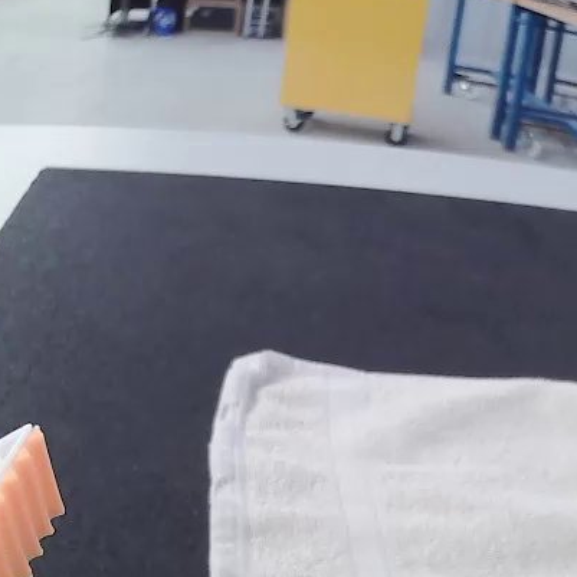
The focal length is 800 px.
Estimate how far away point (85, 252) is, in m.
0.640
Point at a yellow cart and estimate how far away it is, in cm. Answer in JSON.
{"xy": [353, 32], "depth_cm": 346.3}
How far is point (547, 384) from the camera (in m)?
0.540
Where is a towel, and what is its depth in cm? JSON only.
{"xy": [418, 514], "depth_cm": 40.7}
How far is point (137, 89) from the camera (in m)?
4.047
